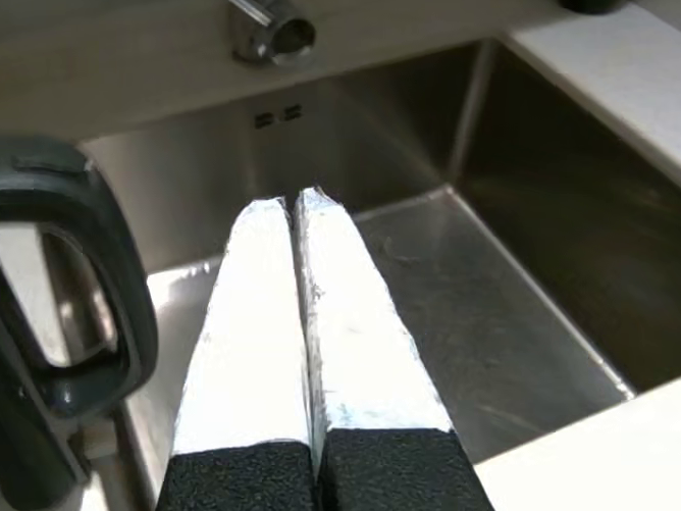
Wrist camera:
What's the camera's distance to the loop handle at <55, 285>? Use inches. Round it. 18 inches.
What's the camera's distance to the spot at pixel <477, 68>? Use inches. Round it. 29 inches.
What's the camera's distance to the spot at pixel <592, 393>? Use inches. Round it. 27 inches.
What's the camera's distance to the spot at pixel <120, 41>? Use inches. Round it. 25 inches.
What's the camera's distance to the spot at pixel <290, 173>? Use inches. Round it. 29 inches.
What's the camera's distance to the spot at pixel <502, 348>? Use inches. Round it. 29 inches.
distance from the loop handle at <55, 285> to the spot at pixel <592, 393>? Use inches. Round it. 21 inches.
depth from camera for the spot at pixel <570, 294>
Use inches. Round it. 29 inches.
